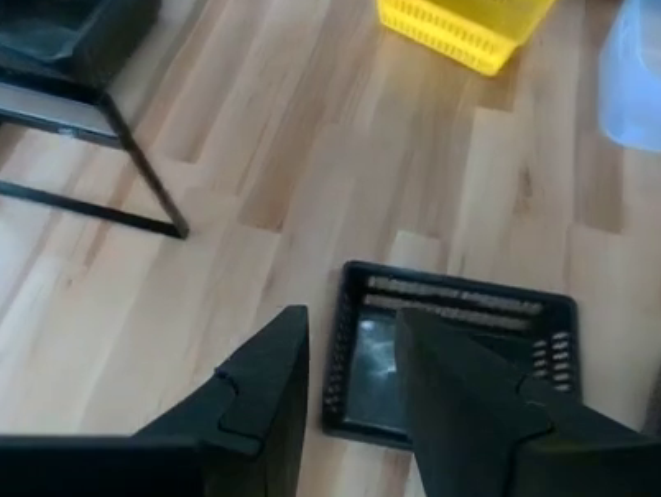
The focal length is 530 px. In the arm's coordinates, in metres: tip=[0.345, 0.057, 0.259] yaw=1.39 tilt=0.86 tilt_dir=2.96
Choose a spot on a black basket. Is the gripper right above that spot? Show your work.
Black basket: at (36, 5)
Going straight down, the gripper lands at: (333, 471)
Gap right in the picture ≈ -0.187 m
Gap up in the picture ≈ 0.258 m
Picture right, in the arm's axes = (cos(yaw), sin(yaw)) = (cos(1.39), sin(1.39)) = (0.180, 0.984)
Picture up, in the arm's axes = (-sin(yaw), cos(yaw)) = (-0.984, 0.180)
Move = gap right × picture right + gap up × picture up = -0.187 × (0.180, 0.984) + 0.258 × (-0.984, 0.180) = (-0.288, -0.138) m
Target = tip + move = (0.345, 0.057) + (-0.288, -0.138) = (0.057, -0.081) m
Distance to move = √((-0.288)² + (-0.138)²) = 0.319 m
Lined up (within 0.02 m)? 0.319 ≥ 0.02, so no
